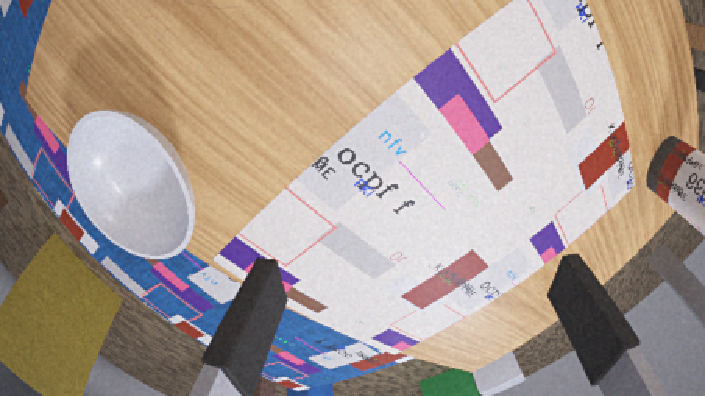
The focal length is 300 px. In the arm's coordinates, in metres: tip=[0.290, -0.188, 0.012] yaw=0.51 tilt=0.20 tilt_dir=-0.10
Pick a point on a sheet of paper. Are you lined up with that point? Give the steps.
Sheet of paper: pixel (454, 180)
Where the gripper would land: (385, 161)
Offset right in the picture ≈ 0.041 m
Offset up in the picture ≈ -0.016 m
Picture right, in the arm's axes = (cos(yaw), sin(yaw)) = (cos(0.51), sin(0.51)) = (0.873, 0.488)
Picture up, in the arm's axes = (-sin(yaw), cos(yaw)) = (-0.488, 0.873)
Move = offset right × picture right + offset up × picture up = 0.041 × (0.873, 0.488) + (-0.016) × (-0.488, 0.873) = (0.044, 0.006) m
Target = tip + move = (0.290, -0.188) + (0.044, 0.006) = (0.334, -0.182) m
Distance to move = √(0.044² + 0.006²) = 0.044 m
Lined up (within 0.02 m)? 0.044 ≥ 0.02, so no
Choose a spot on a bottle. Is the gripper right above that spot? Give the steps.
Bottle: pixel (702, 206)
Where the gripper would land: (385, 161)
Offset right in the picture ≈ 0.253 m
Offset up in the picture ≈ -0.025 m
Picture right, in the arm's axes = (cos(yaw), sin(yaw)) = (cos(0.51), sin(0.51)) = (0.873, 0.488)
Picture up, in the arm's axes = (-sin(yaw), cos(yaw)) = (-0.488, 0.873)
Move = offset right × picture right + offset up × picture up = 0.253 × (0.873, 0.488) + (-0.025) × (-0.488, 0.873) = (0.233, 0.102) m
Target = tip + move = (0.290, -0.188) + (0.233, 0.102) = (0.523, -0.086) m
Distance to move = √(0.233² + 0.102²) = 0.254 m
Lined up (within 0.02 m)? 0.254 ≥ 0.02, so no
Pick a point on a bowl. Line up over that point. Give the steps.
Bowl: pixel (131, 183)
Where the gripper would land: (385, 161)
Offset right in the picture ≈ -0.162 m
Offset up in the picture ≈ 0.001 m
Picture right, in the arm's axes = (cos(yaw), sin(yaw)) = (cos(0.51), sin(0.51)) = (0.873, 0.488)
Picture up, in the arm's axes = (-sin(yaw), cos(yaw)) = (-0.488, 0.873)
Move = offset right × picture right + offset up × picture up = -0.162 × (0.873, 0.488) + 0.001 × (-0.488, 0.873) = (-0.142, -0.078) m
Target = tip + move = (0.290, -0.188) + (-0.142, -0.078) = (0.148, -0.266) m
Distance to move = √((-0.142)² + (-0.078)²) = 0.162 m
Lined up before the move (within 0.02 m)? 0.162 ≥ 0.02, so no
